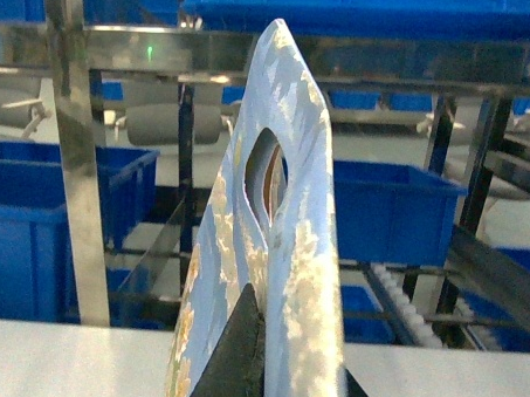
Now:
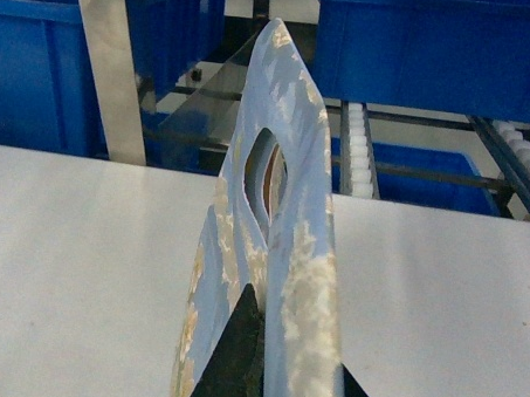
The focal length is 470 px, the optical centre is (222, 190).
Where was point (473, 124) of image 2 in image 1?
[359, 266]
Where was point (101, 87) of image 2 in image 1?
[77, 271]
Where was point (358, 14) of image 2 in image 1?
hidden
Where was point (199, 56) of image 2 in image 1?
[137, 222]
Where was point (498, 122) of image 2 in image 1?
[374, 264]
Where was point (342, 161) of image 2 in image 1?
hidden
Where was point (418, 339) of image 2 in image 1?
out of view
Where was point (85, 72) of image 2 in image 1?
[58, 255]
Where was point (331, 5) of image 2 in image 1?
hidden
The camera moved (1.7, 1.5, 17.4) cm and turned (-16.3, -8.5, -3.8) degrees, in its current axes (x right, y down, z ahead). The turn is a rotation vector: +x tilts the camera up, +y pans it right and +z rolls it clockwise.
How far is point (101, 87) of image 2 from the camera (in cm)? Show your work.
Match in image 1: (77, 271)
Lens distortion: small
Corrected for the turn = (77, 271) rotated by (16.3, 8.5, 3.8) degrees = (151, 129)
Shift in x = 151 − 101 = 50 px
Pixels from centre = 151 − 222 = -71 px
Depth = (focal length × move right − pixels from centre × move ahead) / shift = (470 × 1.7 − (-71) × 17.4) / 50 = (799 − (-1235.4)) / 50 = 2034.4 / 50 = 40.7 cm
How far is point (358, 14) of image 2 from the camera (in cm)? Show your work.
Match in image 1: hidden, so can't triangulate
Depth by eye ≈ 69.8 cm
